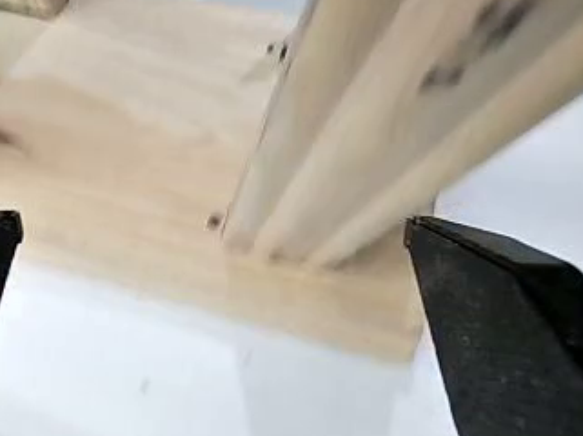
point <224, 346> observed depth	19.2 cm
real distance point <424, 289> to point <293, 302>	9.1 cm
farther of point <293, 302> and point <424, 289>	point <293, 302>
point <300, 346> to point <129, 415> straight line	6.0 cm
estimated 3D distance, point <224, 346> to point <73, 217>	7.0 cm
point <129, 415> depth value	17.7 cm
